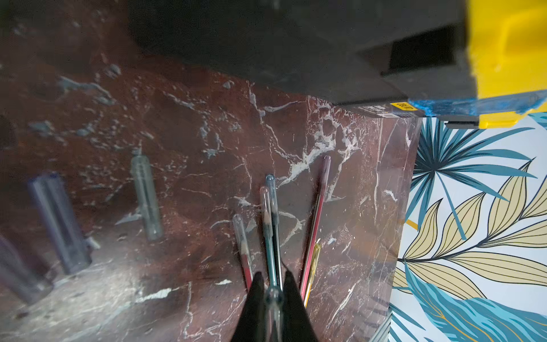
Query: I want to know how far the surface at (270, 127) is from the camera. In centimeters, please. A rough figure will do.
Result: 18 cm
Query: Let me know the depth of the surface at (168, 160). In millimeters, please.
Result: 125 mm
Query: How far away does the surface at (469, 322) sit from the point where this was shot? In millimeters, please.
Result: 527 mm
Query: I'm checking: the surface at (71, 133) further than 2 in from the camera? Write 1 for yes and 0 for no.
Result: 1
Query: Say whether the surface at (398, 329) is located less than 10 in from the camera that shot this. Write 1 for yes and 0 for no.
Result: 0
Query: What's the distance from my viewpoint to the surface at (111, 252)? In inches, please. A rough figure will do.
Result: 4 in
